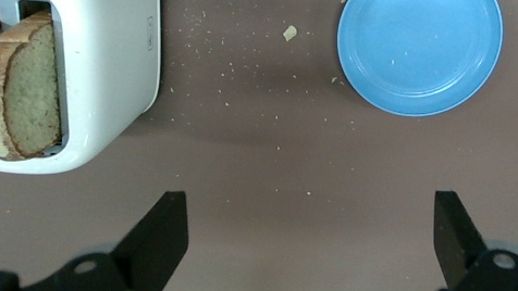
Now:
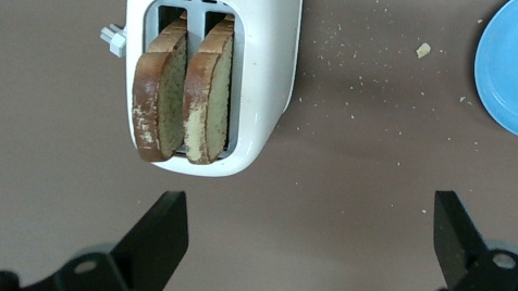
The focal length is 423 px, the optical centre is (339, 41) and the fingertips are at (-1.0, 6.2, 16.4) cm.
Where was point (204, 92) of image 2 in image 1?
out of view
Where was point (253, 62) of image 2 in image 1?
[75, 50]
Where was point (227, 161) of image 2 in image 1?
[61, 156]
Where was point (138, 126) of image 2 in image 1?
out of view
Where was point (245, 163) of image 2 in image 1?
[84, 157]
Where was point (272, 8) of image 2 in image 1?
out of view
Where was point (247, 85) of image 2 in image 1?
[72, 75]
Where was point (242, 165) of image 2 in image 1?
[81, 160]
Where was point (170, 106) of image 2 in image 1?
out of view
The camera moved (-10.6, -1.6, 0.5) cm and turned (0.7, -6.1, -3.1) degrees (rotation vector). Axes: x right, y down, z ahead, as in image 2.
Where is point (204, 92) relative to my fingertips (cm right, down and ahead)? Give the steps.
In image 1: out of view, so can't triangulate
Estimated depth ≈ 30.8 cm
Right of the camera = (x - centre x) · depth / focal length = (204 - 339) · 30.8 / 423 = -9.8 cm
Down from the camera = (y - centre y) · depth / focal length = (92 - 41) · 30.8 / 423 = 3.7 cm
From the fingertips = (right, down, depth) - fingertips = (-9.8, 3.7, 30.8) - (-1.0, 6.2, 16.4) = (-8.8, -2.5, 14.4) cm
Between the fingers? no
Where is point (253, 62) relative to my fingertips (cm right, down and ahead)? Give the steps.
In image 1: (75, 50)
Lens distortion: small
With the camera's turn undone = (75, 50) rotated by (-0.7, 6.1, 3.1) degrees = (134, 42)
Disparity in x = 134 - 253 = -119 px
Pixels from centre = 134 - 339 = -205 px
Depth = (focal length · move right - pixels from centre · move ahead) / disparity = (423 · (-10.6) - (-205) · 0.5) / (-119) = (-4483.8 - (-102.5)) / (-119) = -4381.3 / (-119) = 36.8 cm
Right of the camera = (x - centre x) · depth / focal length = (253 - 339) · 36.8 / 423 = -7.5 cm
Down from the camera = (y - centre y) · depth / focal length = (62 - 41) · 36.8 / 423 = 1.8 cm
From the fingertips = (right, down, depth) - fingertips = (-7.5, 1.8, 36.8) - (-1.0, 6.2, 16.4) = (-6.5, -4.4, 20.4) cm
Between the fingers? no
